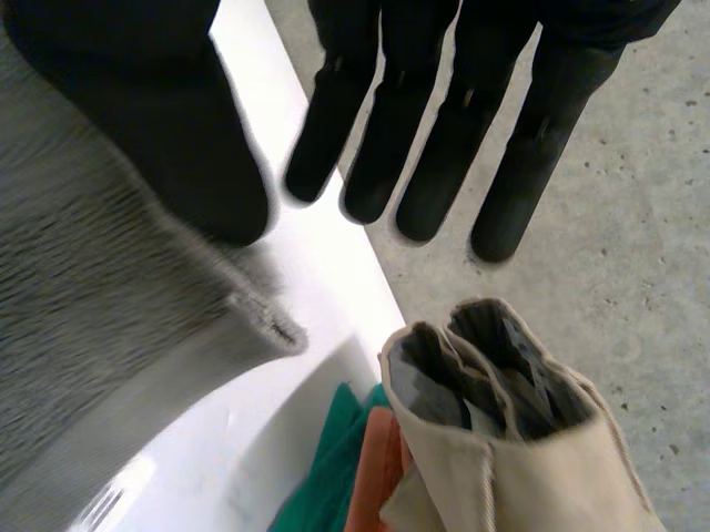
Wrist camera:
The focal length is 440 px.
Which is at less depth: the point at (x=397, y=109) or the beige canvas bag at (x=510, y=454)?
It looks like the beige canvas bag at (x=510, y=454) is nearer.
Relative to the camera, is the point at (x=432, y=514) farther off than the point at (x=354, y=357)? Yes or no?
no
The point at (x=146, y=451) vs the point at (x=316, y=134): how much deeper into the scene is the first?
It's 28 mm deeper.
